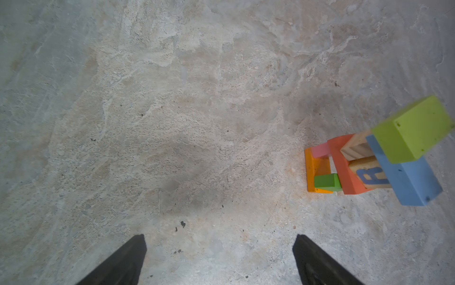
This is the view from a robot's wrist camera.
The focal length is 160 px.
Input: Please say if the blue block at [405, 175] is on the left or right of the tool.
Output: right
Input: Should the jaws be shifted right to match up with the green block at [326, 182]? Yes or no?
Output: Yes
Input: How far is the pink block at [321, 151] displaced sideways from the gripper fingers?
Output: Looks like 13.4 cm to the right.
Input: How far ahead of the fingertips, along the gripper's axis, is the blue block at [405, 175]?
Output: 4.2 cm ahead.
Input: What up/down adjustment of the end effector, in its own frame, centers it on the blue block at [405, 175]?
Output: 1.5 cm up in the wrist view.
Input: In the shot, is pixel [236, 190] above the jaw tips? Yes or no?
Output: Yes.
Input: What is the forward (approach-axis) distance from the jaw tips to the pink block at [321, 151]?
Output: 12.1 cm in the pointing direction.
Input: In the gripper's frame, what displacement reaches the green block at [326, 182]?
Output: Move 13.1 cm to the right, 3.1 cm down and 9.4 cm forward.
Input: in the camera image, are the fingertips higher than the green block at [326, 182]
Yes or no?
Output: No.
